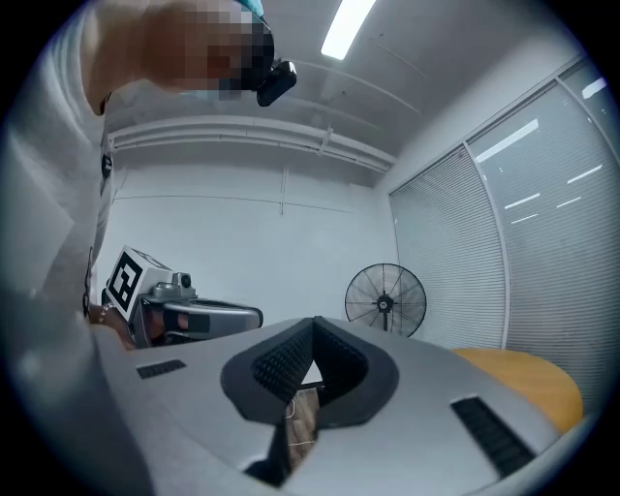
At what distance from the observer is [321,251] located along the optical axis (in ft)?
5.909

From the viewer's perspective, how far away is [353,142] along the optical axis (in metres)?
1.512

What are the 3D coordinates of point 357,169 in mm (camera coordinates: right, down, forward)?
(810, -1347, 2268)

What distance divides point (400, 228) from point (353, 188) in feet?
3.074

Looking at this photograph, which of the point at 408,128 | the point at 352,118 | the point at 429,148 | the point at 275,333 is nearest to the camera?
the point at 275,333

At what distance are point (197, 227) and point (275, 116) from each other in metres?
2.013

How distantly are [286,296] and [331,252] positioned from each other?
2.527 feet

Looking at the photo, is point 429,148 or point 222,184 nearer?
point 429,148

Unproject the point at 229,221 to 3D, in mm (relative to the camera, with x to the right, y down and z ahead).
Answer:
(-968, -317, 1606)

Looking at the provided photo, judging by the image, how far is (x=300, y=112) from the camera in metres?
1.809

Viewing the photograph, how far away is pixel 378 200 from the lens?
2.117 m

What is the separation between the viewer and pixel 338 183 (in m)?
2.089

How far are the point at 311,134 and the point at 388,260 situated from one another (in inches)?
72.91

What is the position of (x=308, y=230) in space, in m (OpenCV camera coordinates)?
(-0.024, -0.223, 1.817)

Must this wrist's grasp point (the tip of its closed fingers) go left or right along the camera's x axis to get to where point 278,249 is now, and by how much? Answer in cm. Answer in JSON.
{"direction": "left", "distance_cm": 36.4}

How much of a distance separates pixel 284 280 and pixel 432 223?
5.686 ft

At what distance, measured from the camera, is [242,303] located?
146.7cm

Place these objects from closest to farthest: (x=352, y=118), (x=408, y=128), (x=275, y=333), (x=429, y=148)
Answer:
(x=275, y=333)
(x=429, y=148)
(x=408, y=128)
(x=352, y=118)

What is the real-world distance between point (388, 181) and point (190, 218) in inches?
106.43

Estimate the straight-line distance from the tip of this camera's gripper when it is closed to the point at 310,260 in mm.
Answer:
1644

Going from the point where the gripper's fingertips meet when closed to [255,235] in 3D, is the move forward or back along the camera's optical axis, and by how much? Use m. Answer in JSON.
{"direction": "forward", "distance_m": 1.543}

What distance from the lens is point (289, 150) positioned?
201.6cm

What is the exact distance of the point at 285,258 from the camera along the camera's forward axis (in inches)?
66.21

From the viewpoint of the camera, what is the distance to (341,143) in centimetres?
151.9

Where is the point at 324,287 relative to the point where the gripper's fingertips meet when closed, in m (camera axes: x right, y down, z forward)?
(0.169, 0.418, 1.611)

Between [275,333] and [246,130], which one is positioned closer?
[275,333]

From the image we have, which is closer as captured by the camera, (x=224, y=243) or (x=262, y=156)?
(x=224, y=243)
